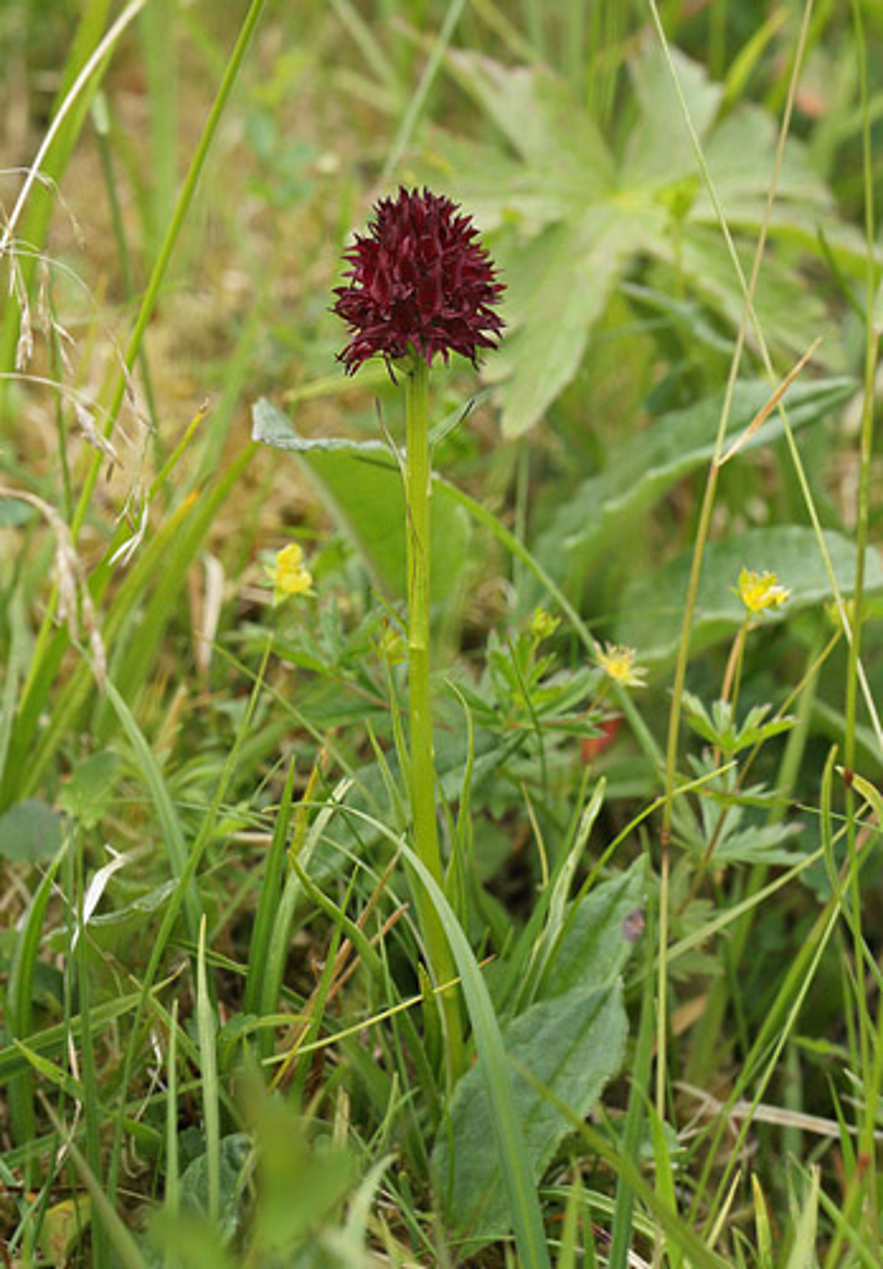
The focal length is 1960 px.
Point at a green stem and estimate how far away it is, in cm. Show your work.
Position in the image: (425, 706)
Edges: (414, 356), (450, 1082)
Apparent span = sqrt((450 - 414)^2 + (1082 - 356)^2) = 727 px
Actual span: about 9.2 cm
Depth = focal length * actual span / apparent span = 1960 * 9.2 / 727 = 24.8 cm
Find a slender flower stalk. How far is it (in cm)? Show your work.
Position in the image: (417, 326)
Edges: (417, 196), (455, 1079)
Apparent span = sqrt((455 - 417)^2 + (1079 - 196)^2) = 884 px
Actual span: about 10.6 cm
Depth = focal length * actual span / apparent span = 1960 * 10.6 / 884 = 23.5 cm
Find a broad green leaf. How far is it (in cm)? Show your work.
Position in the image: (625, 214)
Edges: (427, 173), (858, 239)
Apparent span = sqrt((858 - 427)^2 + (239 - 173)^2) = 436 px
Actual span: about 8.4 cm
Depth = focal length * actual span / apparent span = 1960 * 8.4 / 436 = 37.8 cm
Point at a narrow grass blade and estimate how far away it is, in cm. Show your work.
Position in the image: (209, 1077)
Edges: (201, 920), (214, 1222)
Apparent span = sqrt((214 - 201)^2 + (1222 - 920)^2) = 302 px
Actual span: about 3.7 cm
Depth = focal length * actual span / apparent span = 1960 * 3.7 / 302 = 24.0 cm
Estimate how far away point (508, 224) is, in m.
0.377
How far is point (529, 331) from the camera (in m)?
0.362
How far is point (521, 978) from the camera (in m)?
0.276
